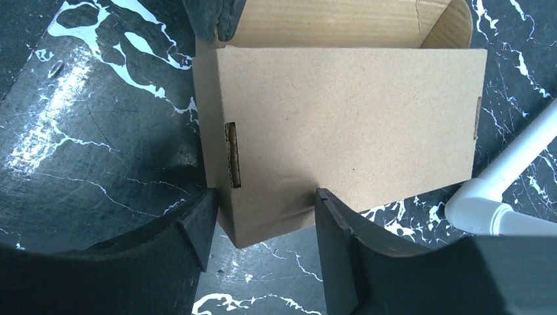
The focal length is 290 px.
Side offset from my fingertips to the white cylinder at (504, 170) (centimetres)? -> right 22.8 centimetres
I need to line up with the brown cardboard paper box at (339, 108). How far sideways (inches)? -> right 1.5 inches
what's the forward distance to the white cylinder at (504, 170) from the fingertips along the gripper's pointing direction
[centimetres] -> 8.3 centimetres
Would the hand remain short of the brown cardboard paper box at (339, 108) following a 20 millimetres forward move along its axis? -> yes
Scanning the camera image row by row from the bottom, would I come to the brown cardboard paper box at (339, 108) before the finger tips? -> no
